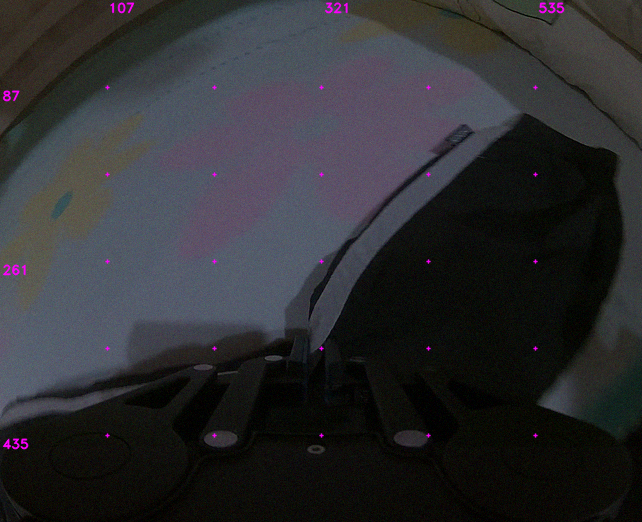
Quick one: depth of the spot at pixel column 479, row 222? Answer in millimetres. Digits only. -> 155
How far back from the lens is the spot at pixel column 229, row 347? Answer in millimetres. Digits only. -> 183
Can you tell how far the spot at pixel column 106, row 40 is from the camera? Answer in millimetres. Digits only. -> 570
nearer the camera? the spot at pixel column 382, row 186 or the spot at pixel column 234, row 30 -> spot at pixel column 382, row 186
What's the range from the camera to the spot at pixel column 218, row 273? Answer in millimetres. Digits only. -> 207
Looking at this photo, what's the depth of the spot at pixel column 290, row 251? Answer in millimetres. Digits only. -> 201
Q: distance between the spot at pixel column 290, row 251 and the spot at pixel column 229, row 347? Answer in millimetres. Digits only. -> 70
